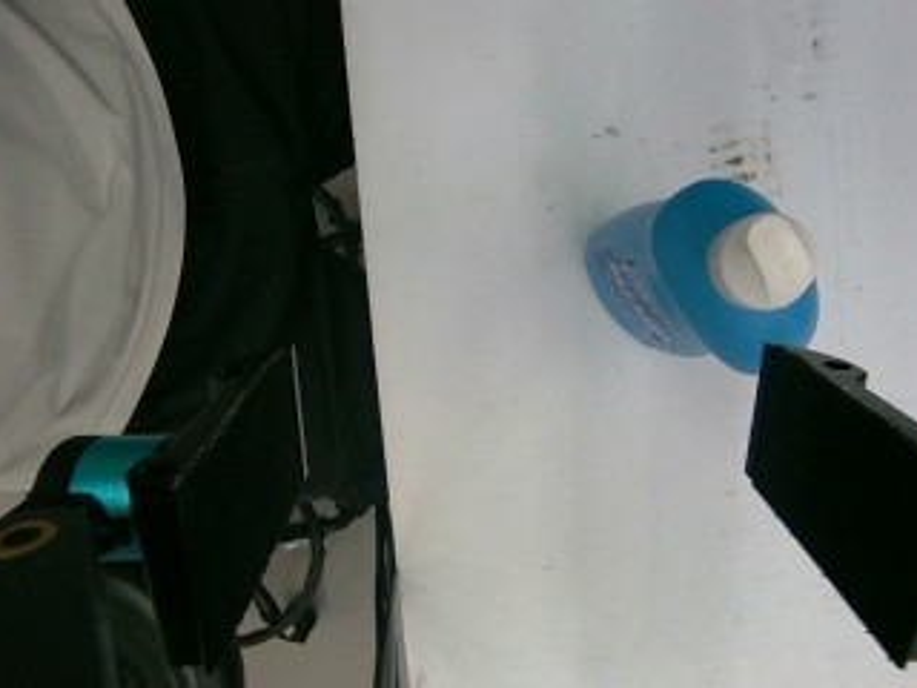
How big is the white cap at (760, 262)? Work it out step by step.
Physical size ~ 3.1 cm
Edges: (760, 216), (760, 308)
Apparent size = 308 - 216 = 92 px
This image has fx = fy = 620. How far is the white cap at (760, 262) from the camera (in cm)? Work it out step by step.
Distance from the camera = focal length * physical size / apparent size = 620 * 3.1 / 92 = 20.9 cm
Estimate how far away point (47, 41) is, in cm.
32.4
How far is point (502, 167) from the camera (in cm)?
39.5
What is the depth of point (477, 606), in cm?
41.9
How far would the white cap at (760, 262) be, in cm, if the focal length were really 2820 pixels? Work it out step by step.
Distance from the camera = focal length * physical size / apparent size = 2820 * 3.1 / 92 = 95.0 cm
